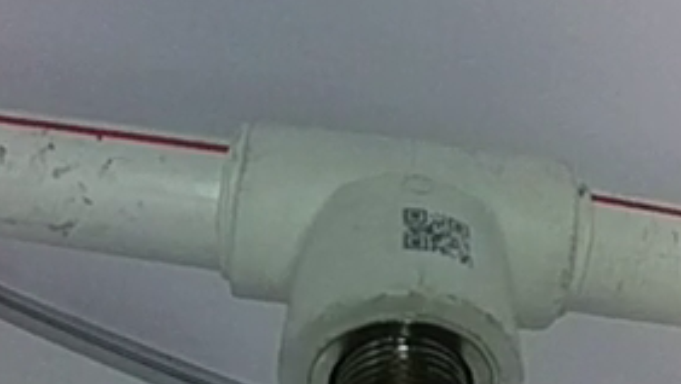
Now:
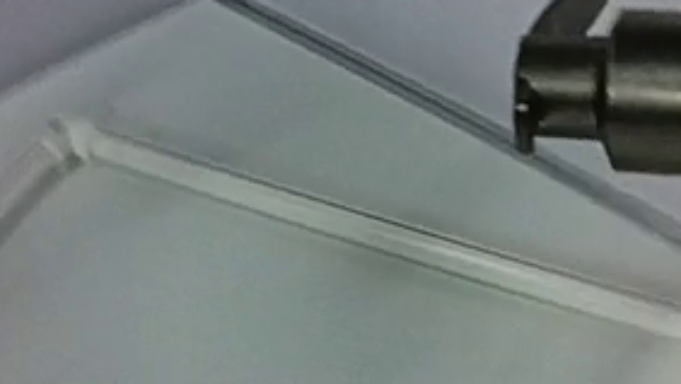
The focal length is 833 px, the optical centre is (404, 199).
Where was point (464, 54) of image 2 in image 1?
[119, 286]
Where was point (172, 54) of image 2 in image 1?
out of view
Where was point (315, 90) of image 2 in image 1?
out of view
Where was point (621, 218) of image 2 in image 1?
out of view
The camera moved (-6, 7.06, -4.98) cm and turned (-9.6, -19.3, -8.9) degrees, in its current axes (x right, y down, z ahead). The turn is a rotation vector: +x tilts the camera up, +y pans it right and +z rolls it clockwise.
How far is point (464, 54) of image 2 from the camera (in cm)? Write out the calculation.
Same point in image 1: (119, 286)
Lens distortion: too large to triangulate
Depth: about 76.0 cm
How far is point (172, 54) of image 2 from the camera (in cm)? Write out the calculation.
Same point in image 1: out of view, so can't triangulate
Depth: about 78.5 cm
